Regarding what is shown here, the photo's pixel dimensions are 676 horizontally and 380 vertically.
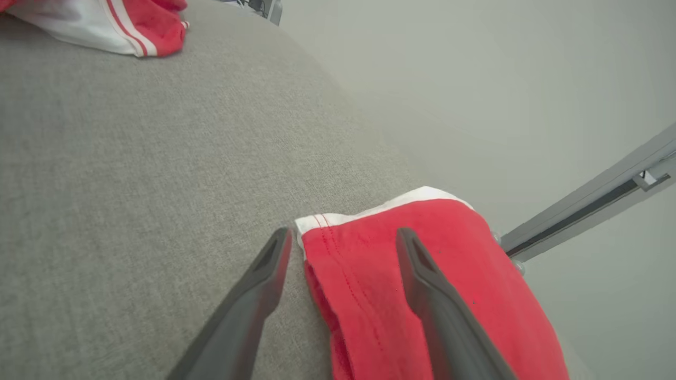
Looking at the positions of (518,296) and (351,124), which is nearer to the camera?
(518,296)

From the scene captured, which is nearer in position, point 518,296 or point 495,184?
point 518,296

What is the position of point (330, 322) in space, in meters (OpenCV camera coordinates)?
(-0.003, 0.055, 0.129)

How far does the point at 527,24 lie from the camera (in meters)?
0.427

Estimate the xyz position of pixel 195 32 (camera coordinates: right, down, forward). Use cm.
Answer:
(-14.7, -18.5, 26.5)

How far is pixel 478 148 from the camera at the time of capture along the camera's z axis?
1.752 feet

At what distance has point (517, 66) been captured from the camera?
17.83 inches

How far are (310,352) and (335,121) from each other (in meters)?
0.226

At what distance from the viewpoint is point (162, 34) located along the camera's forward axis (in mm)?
215

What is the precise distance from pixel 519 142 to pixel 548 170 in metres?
0.071

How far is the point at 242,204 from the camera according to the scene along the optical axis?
0.511 ft

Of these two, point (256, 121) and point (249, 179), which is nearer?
point (249, 179)

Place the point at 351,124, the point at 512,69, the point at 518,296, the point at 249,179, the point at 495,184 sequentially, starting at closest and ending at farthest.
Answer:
the point at 518,296
the point at 249,179
the point at 351,124
the point at 512,69
the point at 495,184

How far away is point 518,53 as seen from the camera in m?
0.448

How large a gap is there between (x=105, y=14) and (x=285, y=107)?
0.146m

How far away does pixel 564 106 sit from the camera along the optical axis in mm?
421

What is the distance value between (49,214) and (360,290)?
0.480ft

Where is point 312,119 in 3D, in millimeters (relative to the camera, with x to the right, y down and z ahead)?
(-24, -92, 258)

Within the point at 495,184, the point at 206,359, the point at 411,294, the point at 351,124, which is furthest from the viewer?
the point at 495,184

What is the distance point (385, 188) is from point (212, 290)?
0.168m

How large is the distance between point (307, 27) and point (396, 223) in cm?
87.7

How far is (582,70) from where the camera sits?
392 mm

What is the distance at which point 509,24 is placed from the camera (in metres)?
0.445
